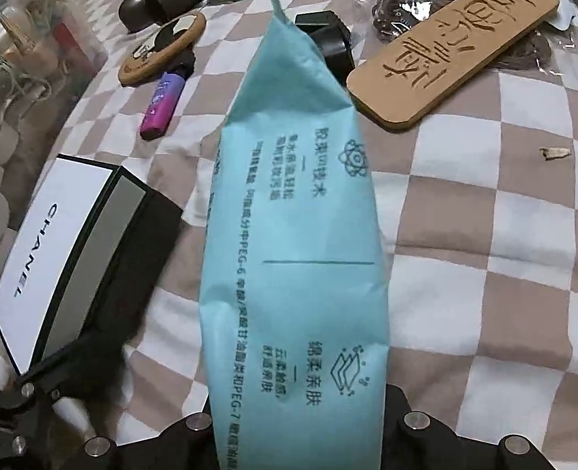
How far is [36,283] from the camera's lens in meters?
0.129

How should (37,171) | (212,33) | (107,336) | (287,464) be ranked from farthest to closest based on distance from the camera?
1. (37,171)
2. (212,33)
3. (107,336)
4. (287,464)

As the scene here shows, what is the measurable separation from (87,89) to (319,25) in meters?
0.283

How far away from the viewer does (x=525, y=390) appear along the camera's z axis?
0.097m

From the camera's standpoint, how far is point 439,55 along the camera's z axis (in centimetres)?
14.8

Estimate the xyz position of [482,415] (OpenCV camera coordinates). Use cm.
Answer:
(7.4, 6.7, 10.0)

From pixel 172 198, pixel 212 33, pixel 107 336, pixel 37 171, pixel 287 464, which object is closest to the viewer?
pixel 287 464

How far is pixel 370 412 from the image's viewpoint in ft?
0.207

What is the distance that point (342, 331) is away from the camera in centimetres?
6.6

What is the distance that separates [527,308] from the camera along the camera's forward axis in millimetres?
109

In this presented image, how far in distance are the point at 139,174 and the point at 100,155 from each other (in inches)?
2.41

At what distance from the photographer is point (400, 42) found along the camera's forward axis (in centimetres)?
15.8

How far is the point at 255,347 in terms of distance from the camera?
6.8 centimetres

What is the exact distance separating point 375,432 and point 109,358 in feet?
0.484

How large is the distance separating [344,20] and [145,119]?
0.153m

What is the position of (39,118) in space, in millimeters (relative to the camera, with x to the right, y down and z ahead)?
(-255, -126, 265)

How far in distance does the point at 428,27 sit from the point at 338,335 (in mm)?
176

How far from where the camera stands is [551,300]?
0.106 meters

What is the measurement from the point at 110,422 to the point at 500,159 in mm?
241

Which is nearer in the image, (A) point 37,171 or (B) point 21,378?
(B) point 21,378

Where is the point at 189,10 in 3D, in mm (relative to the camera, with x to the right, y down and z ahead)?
(-107, -242, 295)

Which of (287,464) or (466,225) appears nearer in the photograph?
(287,464)

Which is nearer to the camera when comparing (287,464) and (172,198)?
(287,464)
